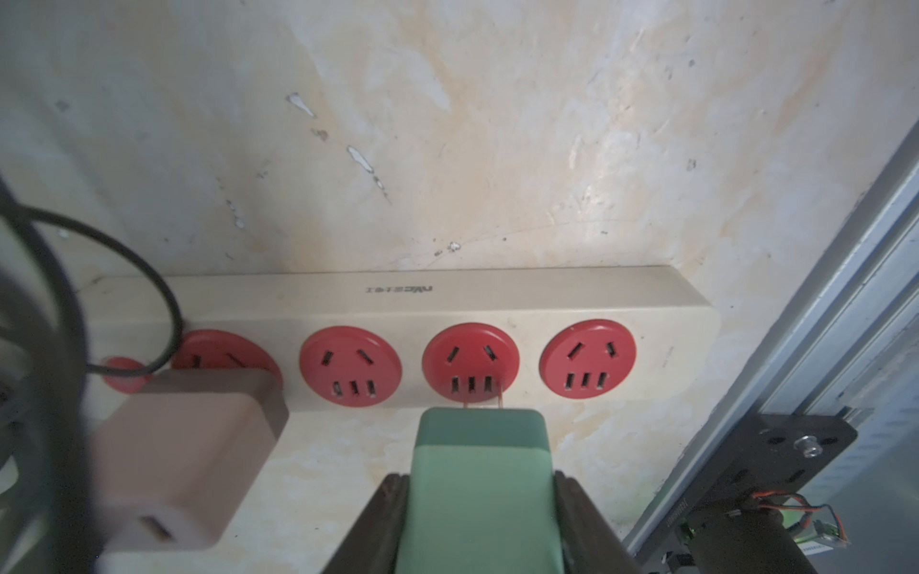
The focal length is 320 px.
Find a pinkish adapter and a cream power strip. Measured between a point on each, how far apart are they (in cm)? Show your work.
Pinkish adapter: pixel (188, 447), depth: about 8.4 cm
Cream power strip: pixel (496, 298), depth: about 11.3 cm
Gap across the image: about 9.1 cm
Depth gap = 11.3 - 8.4 = 2.9 cm
Total distance = sqrt(gap across the image^2 + depth gap^2) = sqrt(9.1^2 + 2.9^2) = 9.6 cm
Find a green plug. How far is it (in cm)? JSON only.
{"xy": [481, 447], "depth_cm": 8.7}
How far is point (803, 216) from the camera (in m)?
0.127
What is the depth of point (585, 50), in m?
0.095
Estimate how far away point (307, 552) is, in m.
0.255
